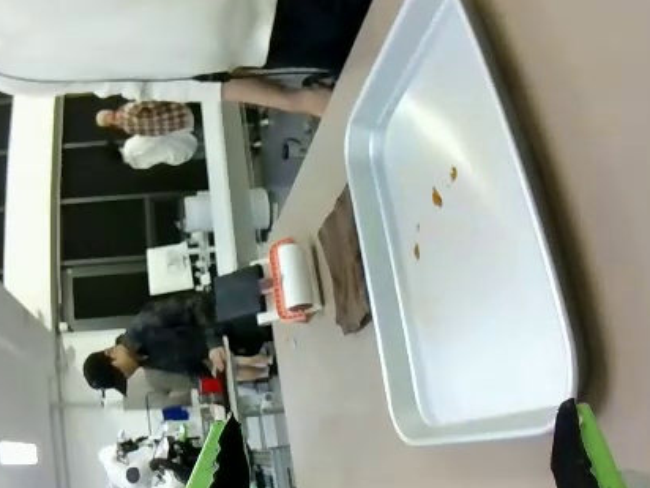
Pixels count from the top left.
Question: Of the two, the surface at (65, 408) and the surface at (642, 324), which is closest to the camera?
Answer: the surface at (642, 324)

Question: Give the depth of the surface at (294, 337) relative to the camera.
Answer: approx. 110.2 centimeters

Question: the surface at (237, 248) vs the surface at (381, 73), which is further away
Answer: the surface at (237, 248)

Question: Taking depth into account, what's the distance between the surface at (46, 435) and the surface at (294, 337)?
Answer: approx. 477.4 centimeters

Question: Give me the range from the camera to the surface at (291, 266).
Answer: approx. 89.3 centimeters

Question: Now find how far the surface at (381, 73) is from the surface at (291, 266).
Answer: approx. 41.5 centimeters

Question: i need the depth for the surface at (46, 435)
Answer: approx. 479.5 centimeters

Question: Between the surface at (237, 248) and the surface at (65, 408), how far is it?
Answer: approx. 405.6 centimeters

